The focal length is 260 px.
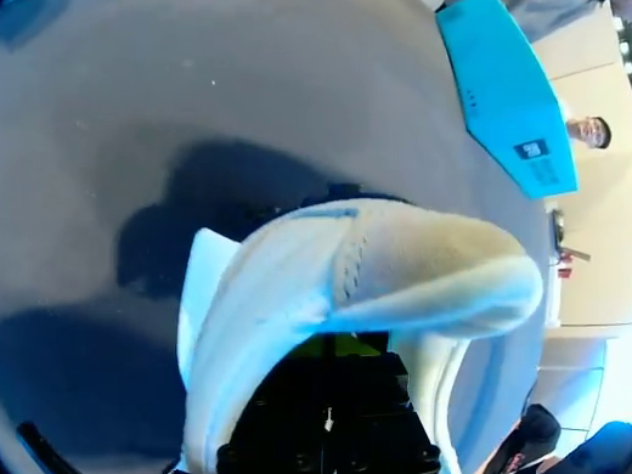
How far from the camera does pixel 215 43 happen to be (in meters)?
0.12

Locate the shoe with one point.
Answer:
(410, 270)

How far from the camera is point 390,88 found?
200mm

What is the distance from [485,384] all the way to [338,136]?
0.39m

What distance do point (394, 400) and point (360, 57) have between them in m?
0.24

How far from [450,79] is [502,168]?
0.599 feet

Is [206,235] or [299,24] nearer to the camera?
[206,235]

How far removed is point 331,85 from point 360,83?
0.03m

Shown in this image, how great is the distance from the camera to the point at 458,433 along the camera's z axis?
233 millimetres

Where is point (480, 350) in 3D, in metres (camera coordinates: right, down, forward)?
(0.210, 0.148, 0.257)

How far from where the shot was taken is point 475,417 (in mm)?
261

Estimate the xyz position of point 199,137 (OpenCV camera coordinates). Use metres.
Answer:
(-0.061, -0.051, 0.117)

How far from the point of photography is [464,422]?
0.24 metres

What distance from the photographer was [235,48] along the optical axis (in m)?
0.13

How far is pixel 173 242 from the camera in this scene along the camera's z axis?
10.8 cm

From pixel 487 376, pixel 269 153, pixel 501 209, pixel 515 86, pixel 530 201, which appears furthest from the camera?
pixel 530 201

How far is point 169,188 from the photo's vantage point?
0.11 meters

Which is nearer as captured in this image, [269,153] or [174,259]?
[174,259]
